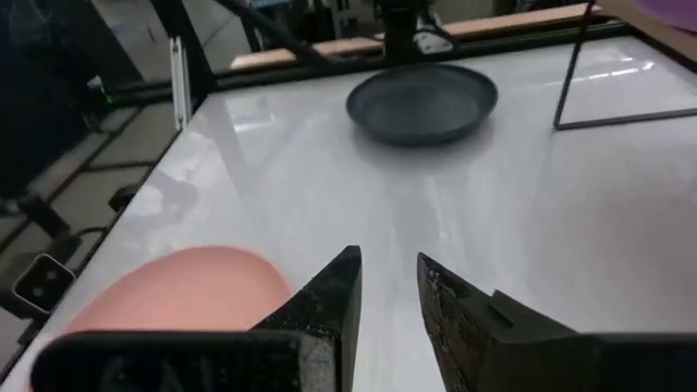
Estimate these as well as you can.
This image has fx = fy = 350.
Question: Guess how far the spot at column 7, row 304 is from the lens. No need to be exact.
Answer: 0.29 m.

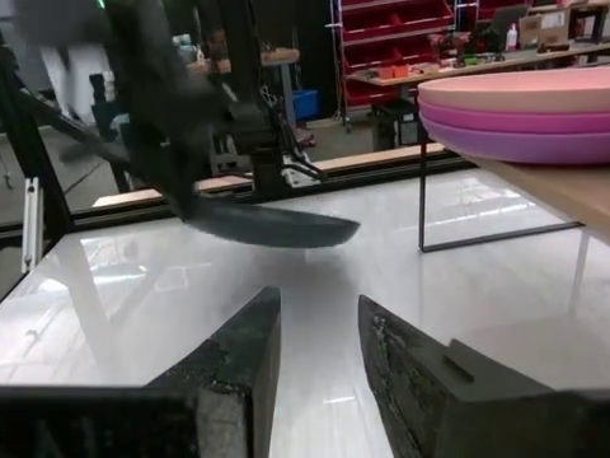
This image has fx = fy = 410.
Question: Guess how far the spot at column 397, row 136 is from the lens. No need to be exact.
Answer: 2.57 m.

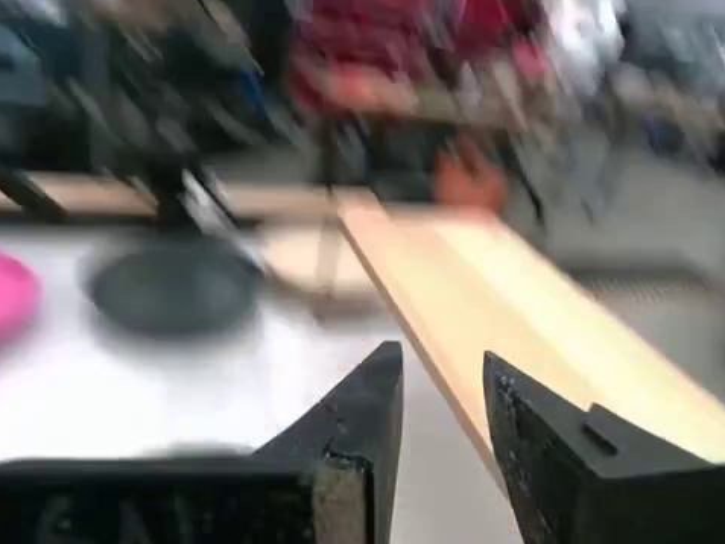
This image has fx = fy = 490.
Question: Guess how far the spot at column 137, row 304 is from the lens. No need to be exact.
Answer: 0.53 m.

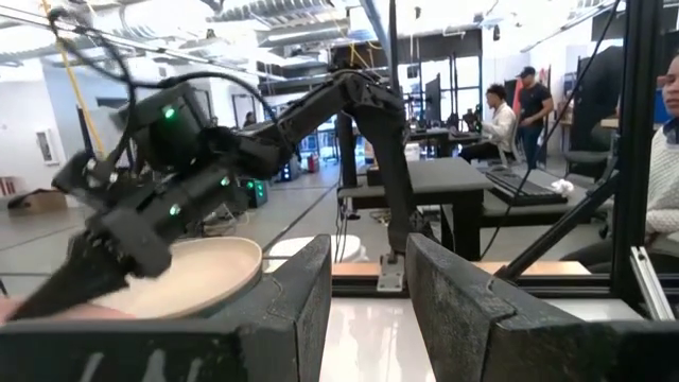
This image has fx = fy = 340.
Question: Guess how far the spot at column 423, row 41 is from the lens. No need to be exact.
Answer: 5.13 m.

